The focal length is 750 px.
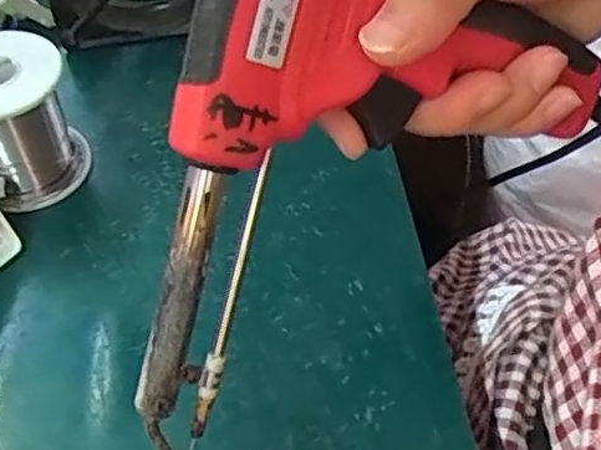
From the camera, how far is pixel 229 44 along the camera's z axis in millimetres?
220

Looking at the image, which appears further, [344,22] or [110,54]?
[110,54]

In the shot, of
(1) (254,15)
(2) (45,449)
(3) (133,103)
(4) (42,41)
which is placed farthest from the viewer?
(3) (133,103)

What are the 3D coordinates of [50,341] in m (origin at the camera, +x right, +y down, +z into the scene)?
(-0.113, 0.052, 0.334)

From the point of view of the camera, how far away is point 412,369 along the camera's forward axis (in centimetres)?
32.5

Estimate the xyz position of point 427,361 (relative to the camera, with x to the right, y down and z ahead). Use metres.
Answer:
(0.055, 0.059, 0.328)

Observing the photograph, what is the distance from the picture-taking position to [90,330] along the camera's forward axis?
0.338 metres

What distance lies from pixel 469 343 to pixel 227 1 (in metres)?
0.269

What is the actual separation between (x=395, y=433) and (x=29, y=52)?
24.8 cm

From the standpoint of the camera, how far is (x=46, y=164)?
0.385 meters

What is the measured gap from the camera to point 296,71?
0.233m

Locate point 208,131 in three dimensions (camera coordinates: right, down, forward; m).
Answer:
(-0.028, -0.028, 0.224)

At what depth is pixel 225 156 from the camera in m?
0.229

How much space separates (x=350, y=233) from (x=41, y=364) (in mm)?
158

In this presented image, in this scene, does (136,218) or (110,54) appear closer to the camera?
(136,218)

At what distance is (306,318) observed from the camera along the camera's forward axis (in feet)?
1.120

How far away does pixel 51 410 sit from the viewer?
0.312m

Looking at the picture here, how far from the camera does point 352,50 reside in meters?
0.238

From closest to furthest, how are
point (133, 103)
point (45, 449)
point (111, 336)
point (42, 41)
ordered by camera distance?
point (45, 449) < point (111, 336) < point (42, 41) < point (133, 103)

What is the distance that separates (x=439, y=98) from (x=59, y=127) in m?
0.213

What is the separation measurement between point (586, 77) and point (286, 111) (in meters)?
0.118

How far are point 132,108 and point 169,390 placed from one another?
0.762 feet

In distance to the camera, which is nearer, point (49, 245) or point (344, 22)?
point (344, 22)
